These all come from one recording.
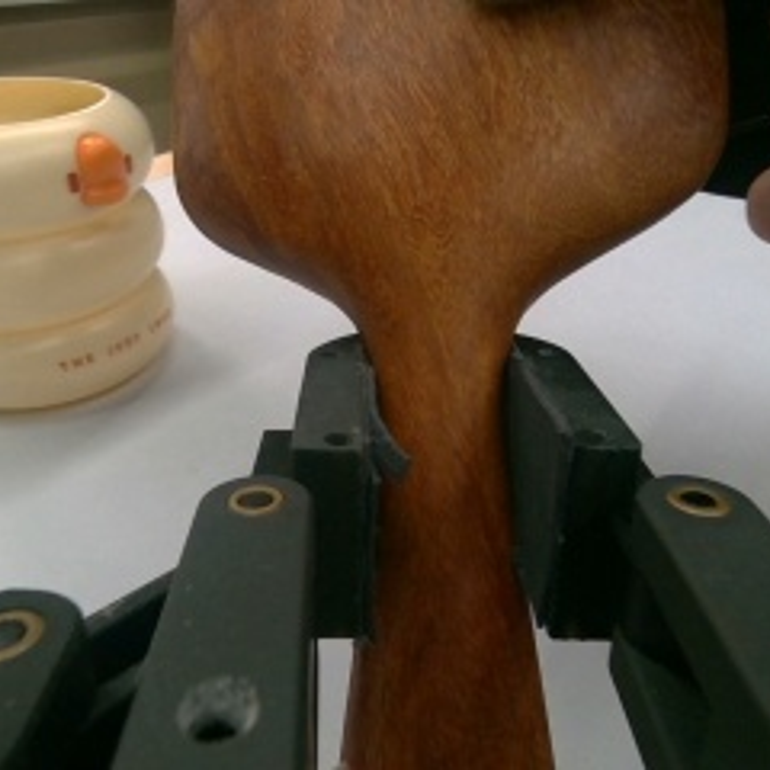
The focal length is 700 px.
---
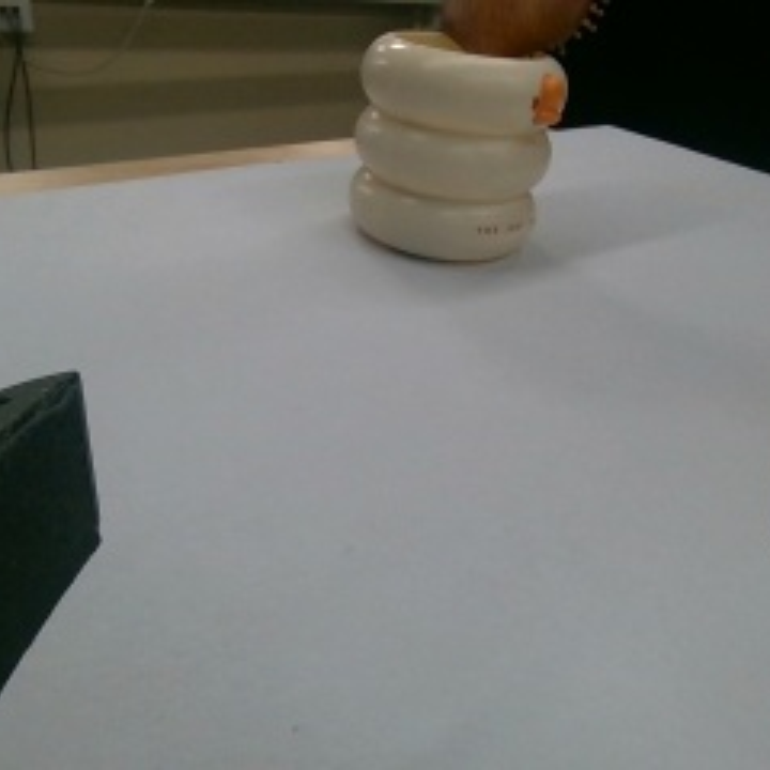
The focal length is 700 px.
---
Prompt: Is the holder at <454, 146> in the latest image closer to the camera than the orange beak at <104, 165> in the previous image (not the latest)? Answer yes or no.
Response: no

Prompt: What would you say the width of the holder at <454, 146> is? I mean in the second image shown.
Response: 0.097 metres

